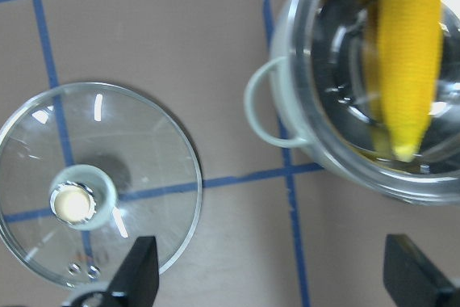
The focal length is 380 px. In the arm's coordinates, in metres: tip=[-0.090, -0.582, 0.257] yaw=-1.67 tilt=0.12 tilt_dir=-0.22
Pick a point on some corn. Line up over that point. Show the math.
Corn: pixel (409, 38)
Going straight down, the gripper lands at: (255, 169)
Offset right in the image ≈ 0.124 m
Offset up in the image ≈ 0.119 m
Image right, in the arm's axes = (cos(yaw), sin(yaw)) = (cos(-1.67), sin(-1.67)) = (-0.099, -0.995)
Image up, in the arm's axes = (-sin(yaw), cos(yaw)) = (0.995, -0.099)
Move = offset right × image right + offset up × image up = 0.124 × (-0.099, -0.995) + 0.119 × (0.995, -0.099) = (0.106, -0.135) m
Target = tip + move = (-0.090, -0.582) + (0.106, -0.135) = (0.016, -0.717) m
Length of the move = √(0.106² + (-0.135)²) = 0.172 m
Already lined up (within 0.02 m)? 0.172 ≥ 0.02, so no
